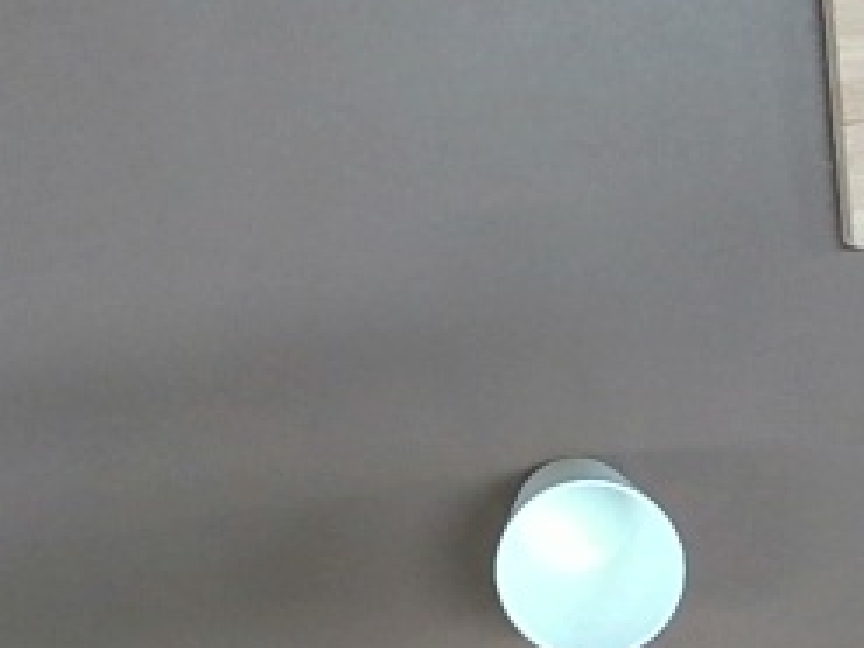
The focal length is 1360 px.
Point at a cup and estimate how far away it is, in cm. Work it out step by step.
Position in the image: (589, 569)
Opposite edges: (519, 498), (655, 635)
Size in the image = sqrt((655 - 519)^2 + (635 - 498)^2) = 193 px
Actual size: about 7.9 cm
Distance from the camera = focal length * actual size / size in the image = 1360 * 7.9 / 193 = 55.7 cm
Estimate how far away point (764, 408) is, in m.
0.623
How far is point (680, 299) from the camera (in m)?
0.615
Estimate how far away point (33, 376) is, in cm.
61.9
